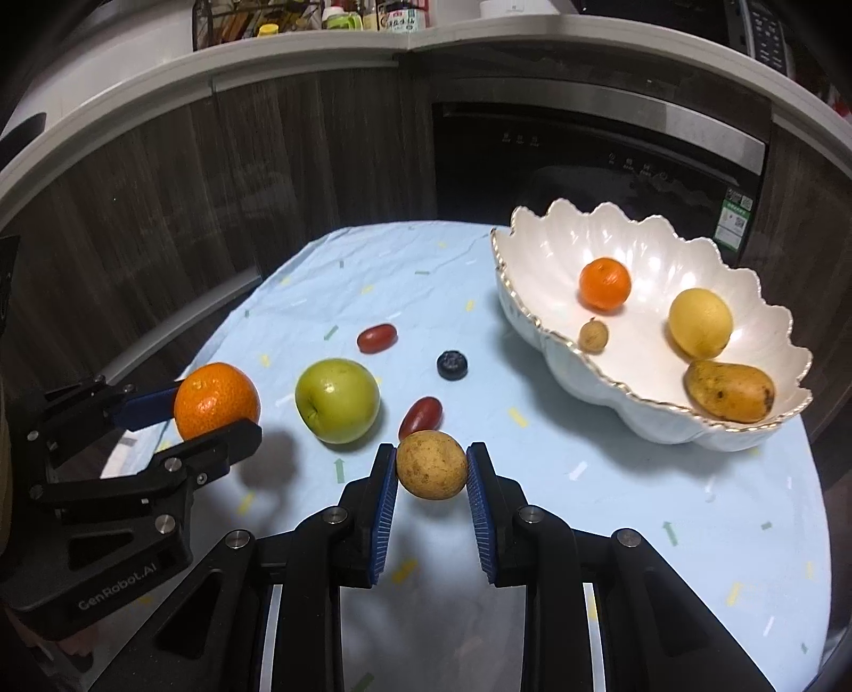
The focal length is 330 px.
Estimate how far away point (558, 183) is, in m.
0.446
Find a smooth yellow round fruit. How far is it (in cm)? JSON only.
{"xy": [699, 322], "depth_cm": 18.3}
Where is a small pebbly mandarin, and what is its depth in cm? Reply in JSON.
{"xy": [604, 283], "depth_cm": 23.2}
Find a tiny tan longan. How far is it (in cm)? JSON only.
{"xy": [594, 335], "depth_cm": 21.0}
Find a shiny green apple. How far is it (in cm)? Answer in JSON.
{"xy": [337, 400], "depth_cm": 16.2}
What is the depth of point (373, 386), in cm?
17.7
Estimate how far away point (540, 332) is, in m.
0.159
